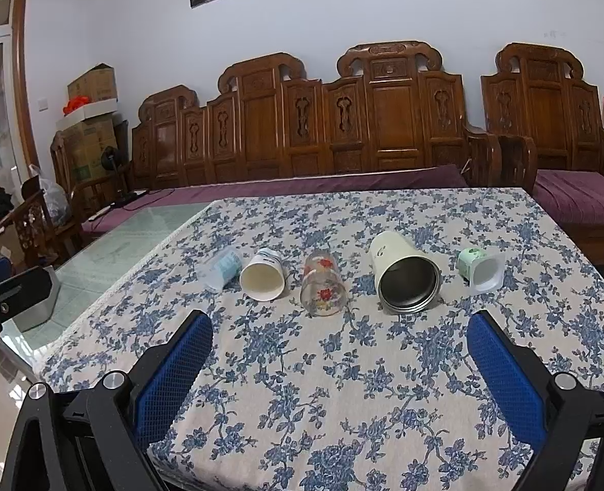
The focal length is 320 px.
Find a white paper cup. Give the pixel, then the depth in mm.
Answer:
[263, 275], 503 mm

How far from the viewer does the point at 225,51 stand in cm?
155.4

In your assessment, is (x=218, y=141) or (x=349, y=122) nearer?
(x=349, y=122)

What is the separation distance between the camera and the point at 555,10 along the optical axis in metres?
0.871

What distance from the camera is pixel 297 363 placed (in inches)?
15.16

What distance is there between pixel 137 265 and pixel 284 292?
0.420 metres

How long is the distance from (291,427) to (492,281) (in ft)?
1.165

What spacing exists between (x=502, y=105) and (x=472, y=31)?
415 millimetres

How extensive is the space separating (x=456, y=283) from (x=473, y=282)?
4.5cm

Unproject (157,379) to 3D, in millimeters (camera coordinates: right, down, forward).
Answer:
(-43, 39, 79)

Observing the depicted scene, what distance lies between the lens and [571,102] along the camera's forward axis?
101.2 centimetres

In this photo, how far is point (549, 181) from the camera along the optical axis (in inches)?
37.67

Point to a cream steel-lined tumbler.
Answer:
(405, 274)

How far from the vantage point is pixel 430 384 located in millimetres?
311

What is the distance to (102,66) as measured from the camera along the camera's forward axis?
68.08 inches

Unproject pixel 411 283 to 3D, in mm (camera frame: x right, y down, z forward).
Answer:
(159, 57, 442)

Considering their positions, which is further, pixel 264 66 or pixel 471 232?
pixel 264 66

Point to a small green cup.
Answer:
(481, 270)

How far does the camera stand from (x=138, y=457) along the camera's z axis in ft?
0.164

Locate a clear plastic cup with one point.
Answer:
(222,271)

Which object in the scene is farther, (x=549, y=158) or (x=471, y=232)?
(x=549, y=158)
